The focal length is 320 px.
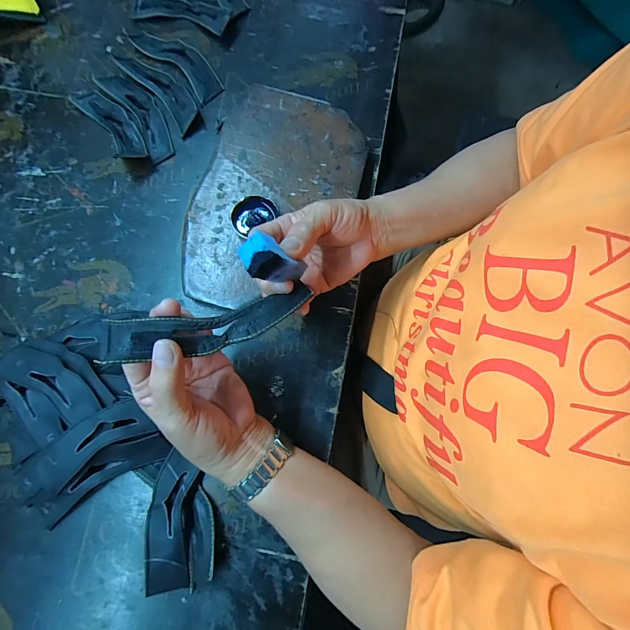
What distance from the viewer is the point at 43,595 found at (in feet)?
0.952

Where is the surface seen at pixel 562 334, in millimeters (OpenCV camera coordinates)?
(137, 11, 179)

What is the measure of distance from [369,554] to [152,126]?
508 millimetres

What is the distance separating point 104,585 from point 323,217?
1.243 feet

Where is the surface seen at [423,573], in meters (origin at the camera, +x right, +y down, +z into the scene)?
(0.081, 0.194, 0.241)

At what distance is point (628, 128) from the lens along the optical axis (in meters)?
0.179

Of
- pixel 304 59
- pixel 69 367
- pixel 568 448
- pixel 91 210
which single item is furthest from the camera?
pixel 304 59

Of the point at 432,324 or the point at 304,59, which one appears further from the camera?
the point at 304,59

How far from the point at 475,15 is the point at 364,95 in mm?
1350

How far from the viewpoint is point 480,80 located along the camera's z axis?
1.264 meters

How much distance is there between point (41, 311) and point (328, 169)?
0.353m

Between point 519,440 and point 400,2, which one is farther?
point 400,2

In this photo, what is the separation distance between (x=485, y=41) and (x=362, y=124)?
52.98 inches

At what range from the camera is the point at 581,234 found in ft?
0.591

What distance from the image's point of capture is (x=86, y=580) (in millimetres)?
293

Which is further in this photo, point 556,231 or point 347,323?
point 347,323

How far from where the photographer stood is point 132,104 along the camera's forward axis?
404mm

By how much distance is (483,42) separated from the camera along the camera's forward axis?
4.139ft

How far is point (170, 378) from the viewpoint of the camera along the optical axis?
8.09 inches

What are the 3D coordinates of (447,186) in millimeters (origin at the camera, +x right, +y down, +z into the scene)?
(127, -122, 308)

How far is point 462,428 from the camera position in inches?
8.27

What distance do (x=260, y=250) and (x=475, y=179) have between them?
233mm

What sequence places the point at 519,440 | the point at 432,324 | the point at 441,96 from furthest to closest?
the point at 441,96
the point at 432,324
the point at 519,440
